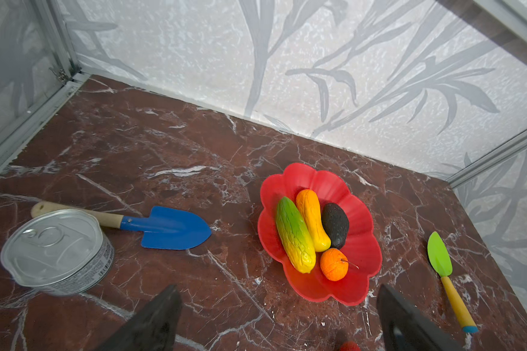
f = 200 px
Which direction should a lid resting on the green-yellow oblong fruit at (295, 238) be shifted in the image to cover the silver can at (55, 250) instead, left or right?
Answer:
left
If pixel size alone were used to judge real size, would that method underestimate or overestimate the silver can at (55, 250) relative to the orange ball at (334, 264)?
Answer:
overestimate
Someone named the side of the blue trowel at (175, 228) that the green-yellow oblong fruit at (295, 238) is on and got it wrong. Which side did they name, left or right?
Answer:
left
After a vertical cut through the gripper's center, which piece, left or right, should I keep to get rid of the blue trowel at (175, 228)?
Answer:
right
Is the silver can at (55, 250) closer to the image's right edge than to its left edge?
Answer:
no
